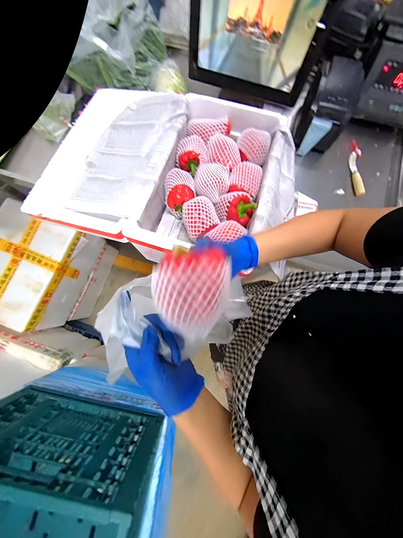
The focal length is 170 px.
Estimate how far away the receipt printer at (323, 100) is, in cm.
60.3
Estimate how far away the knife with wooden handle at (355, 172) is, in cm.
63.2
